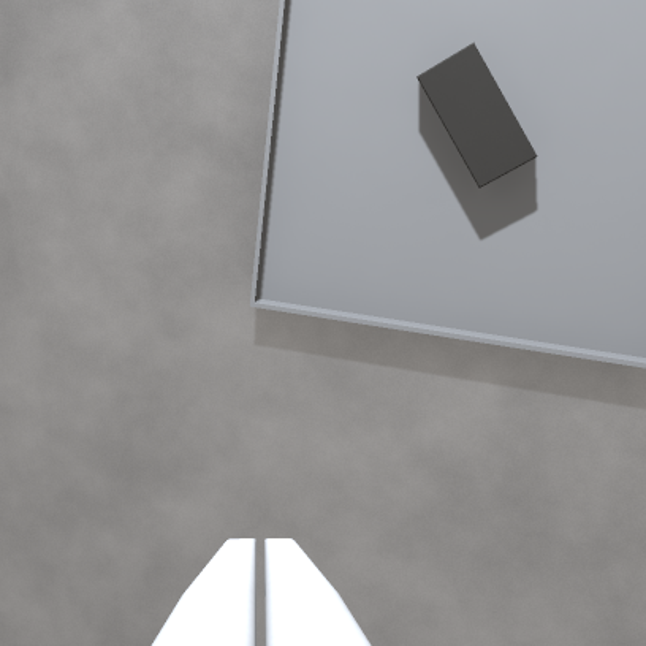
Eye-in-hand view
Q1. Please say if the block is on the left or right of the tool. Answer in a sentence.
A1. Relative to the gripper, the block is on the right.

Q2. How far left or right should I steer the arm to line up with the tray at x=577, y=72? A rough figure will do. Answer in a sentence.
A2. The side-to-side move that centers the gripper on the tray is 5 in to the right.

Q3. Estimate how far from the lens the block is. A rough figure will do. Answer in a sentence.
A3. The depth of the block is 14 in.

Q4. Checking: how far is the tray from my camera right now? A rough figure will do. Answer in a sentence.
A4. The tray lies at roughly 14 in from the camera.

